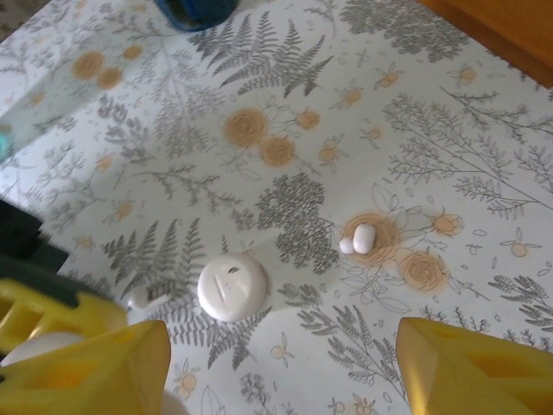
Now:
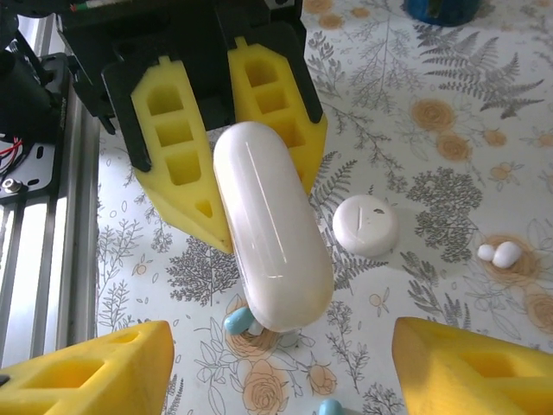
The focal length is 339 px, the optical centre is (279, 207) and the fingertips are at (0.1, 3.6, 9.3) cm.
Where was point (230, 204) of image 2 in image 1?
out of view
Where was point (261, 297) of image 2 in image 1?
out of view
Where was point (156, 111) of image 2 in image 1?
out of view
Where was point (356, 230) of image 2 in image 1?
[222, 303]
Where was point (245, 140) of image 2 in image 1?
out of view
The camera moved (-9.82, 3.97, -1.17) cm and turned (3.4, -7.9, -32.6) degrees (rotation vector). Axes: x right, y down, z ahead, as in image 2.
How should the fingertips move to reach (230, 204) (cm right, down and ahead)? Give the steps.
Same point in image 1: out of view, so can't triangulate
Estimated depth ≈ 9.2 cm
Right of the camera = (x − centre x) × depth ÷ focal length = (230 − 279) × 9.2 ÷ 339 = -1.3 cm
Down from the camera = (y − centre y) × depth ÷ focal length = (204 − 207) × 9.2 ÷ 339 = -0.1 cm
Offset = (right, down, depth) − fingertips = (-1.3, -0.1, 9.2) − (0.1, 3.6, 9.3) = (-1.4, -3.7, -0.1) cm
Would closing now pinch that exact spot? no
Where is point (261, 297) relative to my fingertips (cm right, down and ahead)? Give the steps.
Same point in image 1: out of view, so can't triangulate
Estimated depth ≈ 8.4 cm
Right of the camera = (x − centre x) × depth ÷ focal length = (261 − 279) × 8.4 ÷ 339 = -0.4 cm
Down from the camera = (y − centre y) × depth ÷ focal length = (297 − 207) × 8.4 ÷ 339 = 2.2 cm
Offset = (right, down, depth) − fingertips = (-0.4, 2.2, 8.4) − (0.1, 3.6, 9.3) = (-0.5, -1.4, -0.9) cm
Would closing now pinch that exact spot? maybe
